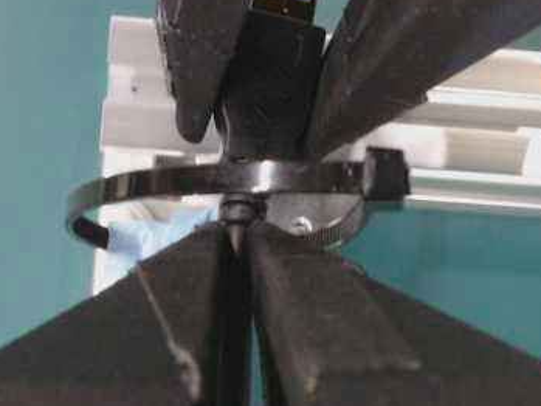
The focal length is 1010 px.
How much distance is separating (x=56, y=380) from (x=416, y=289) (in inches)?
6.33

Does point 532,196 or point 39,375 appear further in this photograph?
point 532,196

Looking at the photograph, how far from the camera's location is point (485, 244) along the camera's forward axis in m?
0.235

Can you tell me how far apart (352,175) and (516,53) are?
9.4cm

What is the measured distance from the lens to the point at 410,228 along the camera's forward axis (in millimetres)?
233

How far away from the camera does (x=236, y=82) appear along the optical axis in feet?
0.489

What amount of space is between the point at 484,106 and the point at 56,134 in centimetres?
9.5

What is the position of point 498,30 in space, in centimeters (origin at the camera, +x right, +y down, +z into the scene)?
(2.4, -1.8, 10.8)

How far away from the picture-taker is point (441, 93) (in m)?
0.214

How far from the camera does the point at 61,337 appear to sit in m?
0.089

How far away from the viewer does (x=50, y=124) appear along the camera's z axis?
9.07 inches

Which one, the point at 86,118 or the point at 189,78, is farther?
the point at 86,118

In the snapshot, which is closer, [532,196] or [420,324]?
[420,324]

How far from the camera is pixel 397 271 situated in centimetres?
23.0

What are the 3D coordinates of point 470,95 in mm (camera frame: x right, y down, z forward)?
(42, -23, 214)

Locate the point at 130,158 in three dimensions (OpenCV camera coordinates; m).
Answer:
(-0.028, -0.009, 0.202)

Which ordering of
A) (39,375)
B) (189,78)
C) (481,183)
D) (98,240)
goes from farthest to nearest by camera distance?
(481,183)
(98,240)
(189,78)
(39,375)

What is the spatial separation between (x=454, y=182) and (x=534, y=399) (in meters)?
0.138

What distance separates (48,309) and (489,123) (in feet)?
0.337

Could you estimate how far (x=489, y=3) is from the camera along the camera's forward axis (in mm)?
104

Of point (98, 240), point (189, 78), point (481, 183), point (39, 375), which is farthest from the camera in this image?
point (481, 183)

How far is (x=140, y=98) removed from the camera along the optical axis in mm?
210

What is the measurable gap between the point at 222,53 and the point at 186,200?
72mm
